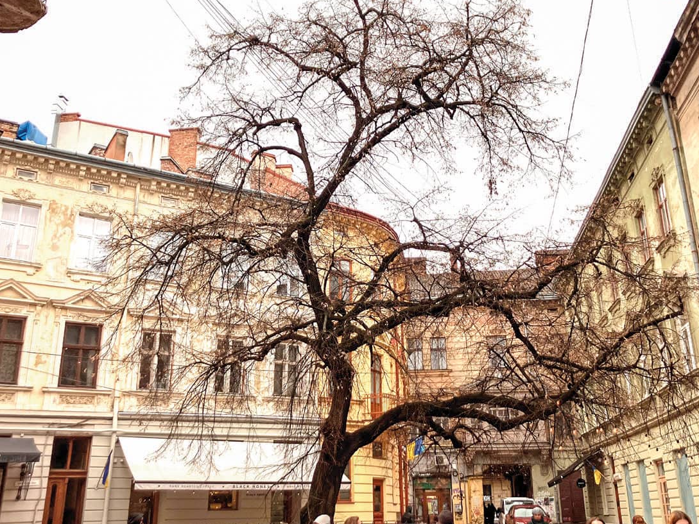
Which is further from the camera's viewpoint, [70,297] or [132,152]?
[132,152]

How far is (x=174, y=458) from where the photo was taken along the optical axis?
2291cm

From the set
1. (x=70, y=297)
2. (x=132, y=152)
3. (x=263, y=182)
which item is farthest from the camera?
(x=132, y=152)

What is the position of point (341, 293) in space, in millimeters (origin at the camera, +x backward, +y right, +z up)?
(-13396, -159, -615)

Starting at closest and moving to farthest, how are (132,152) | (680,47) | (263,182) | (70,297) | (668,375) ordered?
(668,375)
(263,182)
(680,47)
(70,297)
(132,152)

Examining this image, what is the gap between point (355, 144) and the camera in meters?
12.9

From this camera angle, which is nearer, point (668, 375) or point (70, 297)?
point (668, 375)

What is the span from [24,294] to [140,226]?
12.5 m

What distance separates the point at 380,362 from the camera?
1377 centimetres

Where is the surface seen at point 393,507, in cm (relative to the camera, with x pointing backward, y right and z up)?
(-3070, 200, -1103)

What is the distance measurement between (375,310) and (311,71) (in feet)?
15.6

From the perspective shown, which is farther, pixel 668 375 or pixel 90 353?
pixel 90 353

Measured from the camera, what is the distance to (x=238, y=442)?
990 inches

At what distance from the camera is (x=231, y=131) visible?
1297 cm

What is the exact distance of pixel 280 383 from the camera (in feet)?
80.5

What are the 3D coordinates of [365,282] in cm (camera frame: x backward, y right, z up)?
(-1261, 30, -38)

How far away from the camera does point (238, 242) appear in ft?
39.3

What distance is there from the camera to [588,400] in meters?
12.1

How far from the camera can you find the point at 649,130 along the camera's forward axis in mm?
23845

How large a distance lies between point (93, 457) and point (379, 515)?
12426mm

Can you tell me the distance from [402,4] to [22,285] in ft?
53.6

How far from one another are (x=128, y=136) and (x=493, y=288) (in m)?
21.1

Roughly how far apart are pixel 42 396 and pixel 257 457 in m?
7.41
